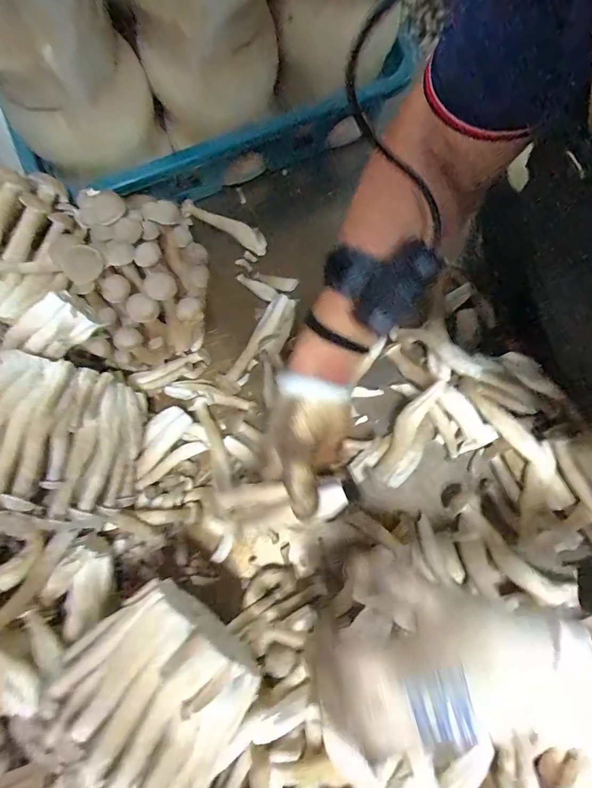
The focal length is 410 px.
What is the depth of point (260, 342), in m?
0.45
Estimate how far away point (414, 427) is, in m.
0.42
